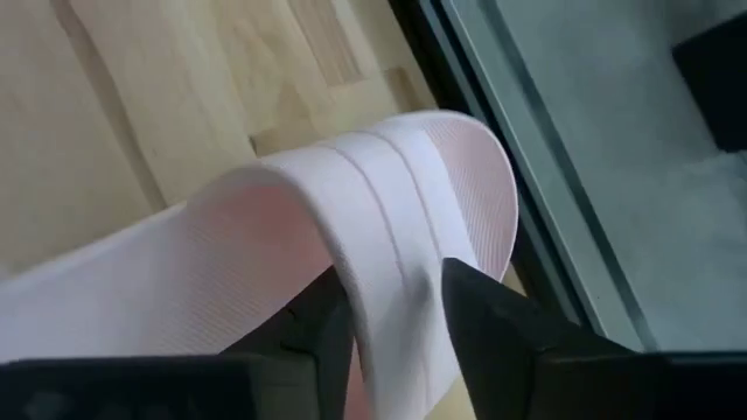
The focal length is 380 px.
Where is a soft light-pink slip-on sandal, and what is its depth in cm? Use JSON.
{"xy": [377, 202], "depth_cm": 10.8}
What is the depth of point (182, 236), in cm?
12.1
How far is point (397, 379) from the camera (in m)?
0.107
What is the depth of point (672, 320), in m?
1.598
